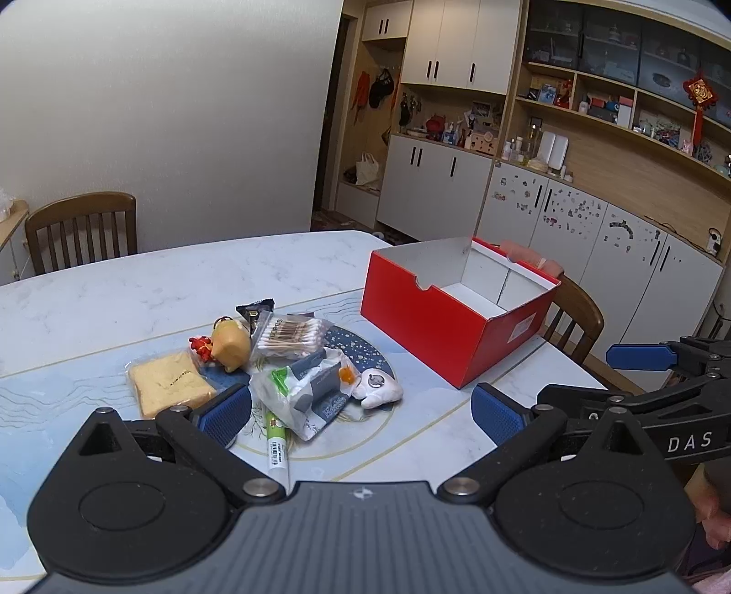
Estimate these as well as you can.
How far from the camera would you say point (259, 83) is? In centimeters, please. 115.4
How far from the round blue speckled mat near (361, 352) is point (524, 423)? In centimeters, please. 38.2
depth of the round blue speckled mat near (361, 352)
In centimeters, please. 47.1
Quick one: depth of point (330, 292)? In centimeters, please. 60.5
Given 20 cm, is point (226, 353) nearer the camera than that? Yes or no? No
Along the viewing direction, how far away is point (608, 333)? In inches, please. 66.7
